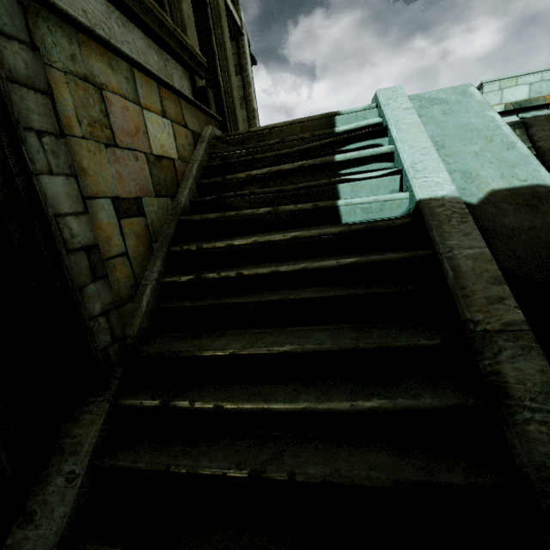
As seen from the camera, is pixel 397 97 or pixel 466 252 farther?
pixel 397 97

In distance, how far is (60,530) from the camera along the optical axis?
1534mm

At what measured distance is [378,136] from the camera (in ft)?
10.7

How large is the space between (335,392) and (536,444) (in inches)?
37.8

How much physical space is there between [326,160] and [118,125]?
6.80ft

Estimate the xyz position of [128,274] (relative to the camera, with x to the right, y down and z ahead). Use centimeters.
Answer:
(-126, 0, 237)

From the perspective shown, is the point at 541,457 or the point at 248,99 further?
the point at 248,99

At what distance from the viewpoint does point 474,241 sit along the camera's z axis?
79.0 inches

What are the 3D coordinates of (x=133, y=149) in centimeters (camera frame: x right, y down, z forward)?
(-132, -118, 257)

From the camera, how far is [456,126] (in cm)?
301

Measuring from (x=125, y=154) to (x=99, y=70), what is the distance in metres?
0.64

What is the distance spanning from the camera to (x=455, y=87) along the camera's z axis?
346 centimetres

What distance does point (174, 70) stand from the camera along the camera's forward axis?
3822mm

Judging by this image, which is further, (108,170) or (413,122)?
(413,122)

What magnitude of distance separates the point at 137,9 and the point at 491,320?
173 inches

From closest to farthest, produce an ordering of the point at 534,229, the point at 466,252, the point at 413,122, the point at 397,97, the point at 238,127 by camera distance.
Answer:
the point at 466,252
the point at 534,229
the point at 413,122
the point at 397,97
the point at 238,127

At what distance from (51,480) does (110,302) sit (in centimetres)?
113

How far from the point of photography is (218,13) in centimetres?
609

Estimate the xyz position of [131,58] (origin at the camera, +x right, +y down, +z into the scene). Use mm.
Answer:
(-1316, -1996, 2529)

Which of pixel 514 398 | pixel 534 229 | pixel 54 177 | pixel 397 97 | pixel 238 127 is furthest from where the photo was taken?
pixel 238 127

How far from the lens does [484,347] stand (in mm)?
1586

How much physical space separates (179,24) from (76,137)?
3.48 meters

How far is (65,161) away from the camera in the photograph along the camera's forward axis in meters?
1.79
